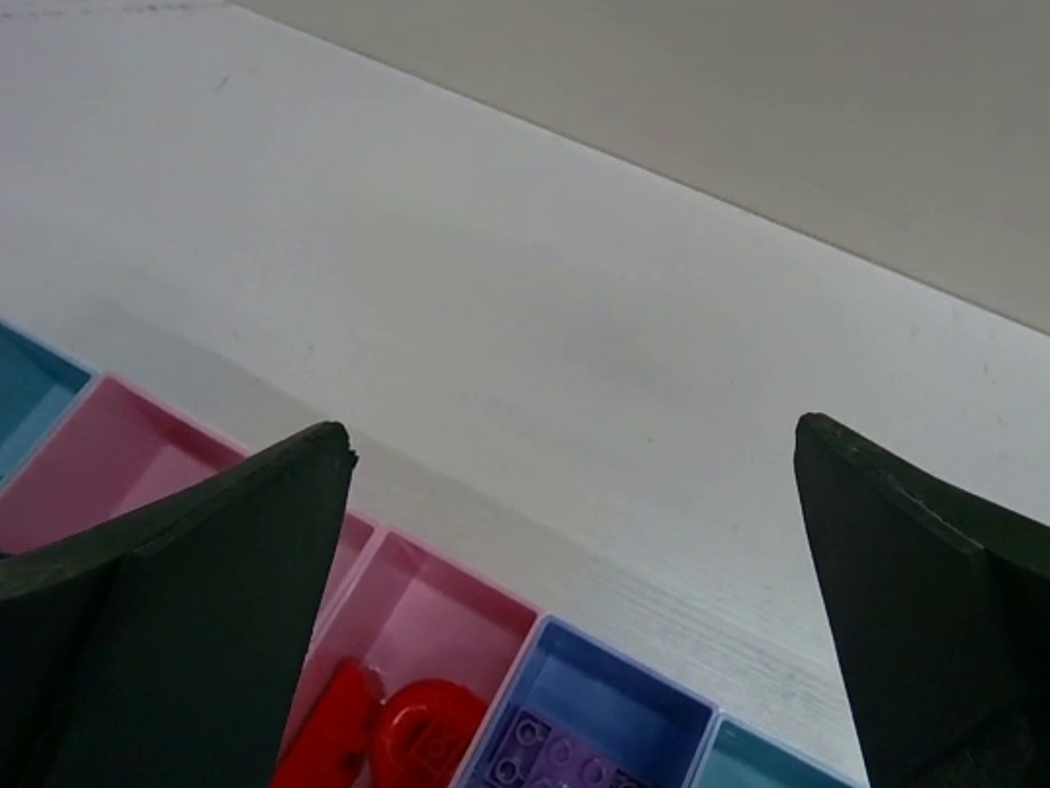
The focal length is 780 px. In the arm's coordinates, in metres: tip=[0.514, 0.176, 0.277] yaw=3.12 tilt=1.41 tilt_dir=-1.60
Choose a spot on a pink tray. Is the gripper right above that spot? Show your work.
Pink tray: at (122, 452)
Spot straight below the gripper: (567, 618)
Gap right in the image ≈ -0.214 m
Gap up in the image ≈ 0.080 m
Image right, in the arm's axes = (cos(yaw), sin(yaw)) = (cos(3.12), sin(3.12)) = (-1.000, 0.022)
Image up, in the arm's axes = (-sin(yaw), cos(yaw)) = (-0.022, -1.000)
Move = gap right × image right + gap up × image up = -0.214 × (-1.000, 0.022) + 0.080 × (-0.022, -1.000) = (0.212, -0.085) m
Target = tip + move = (0.514, 0.176) + (0.212, -0.085) = (0.726, 0.091) m
Distance to move = √(0.212² + (-0.085)²) = 0.228 m
Lined up (within 0.02 m)? 0.228 ≥ 0.02, so no
